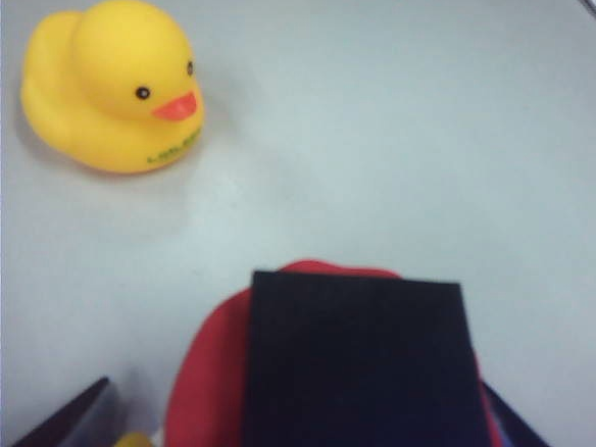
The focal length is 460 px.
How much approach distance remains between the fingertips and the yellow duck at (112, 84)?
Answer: 1.5 inches
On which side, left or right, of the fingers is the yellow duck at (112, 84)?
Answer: Left
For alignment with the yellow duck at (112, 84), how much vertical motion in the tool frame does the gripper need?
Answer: Up: 2.1 inches
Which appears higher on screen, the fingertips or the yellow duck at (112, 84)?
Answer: The yellow duck at (112, 84)
